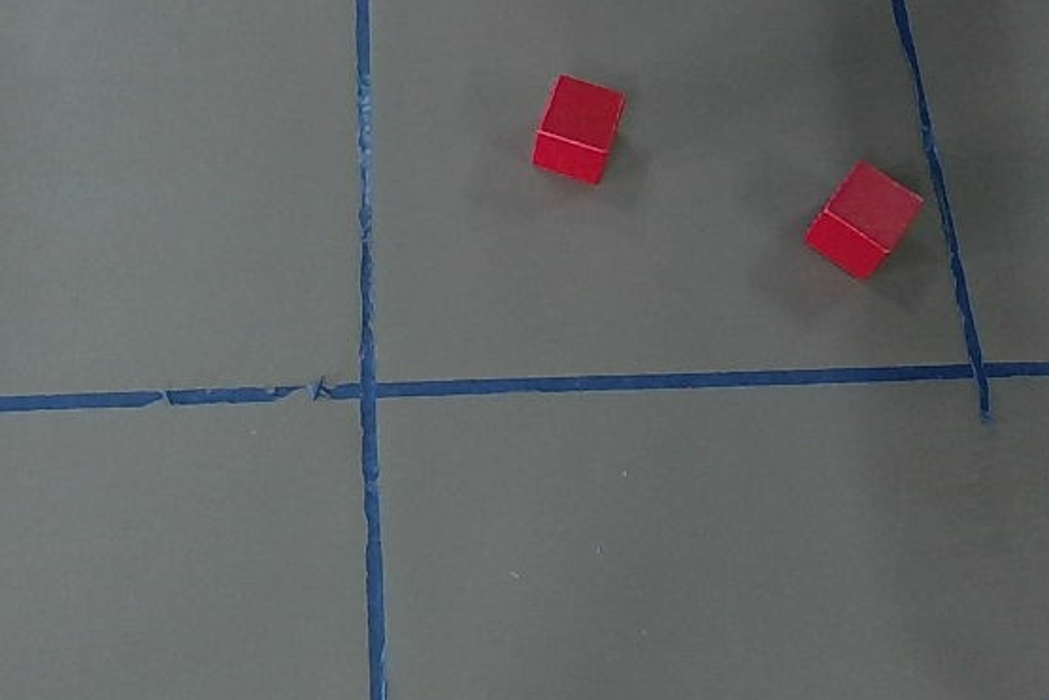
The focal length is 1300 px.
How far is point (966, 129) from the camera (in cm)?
93.5
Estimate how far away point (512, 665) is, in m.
0.77
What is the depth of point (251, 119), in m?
0.91
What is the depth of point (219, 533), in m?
0.80
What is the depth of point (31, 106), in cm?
91.5
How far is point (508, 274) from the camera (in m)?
0.88
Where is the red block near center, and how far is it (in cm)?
(578, 131), 86.2 cm
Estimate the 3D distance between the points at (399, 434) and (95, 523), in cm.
19.2
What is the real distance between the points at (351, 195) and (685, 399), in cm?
26.1
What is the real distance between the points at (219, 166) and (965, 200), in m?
0.52
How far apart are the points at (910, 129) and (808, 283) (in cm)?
14.8
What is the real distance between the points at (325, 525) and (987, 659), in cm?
40.7
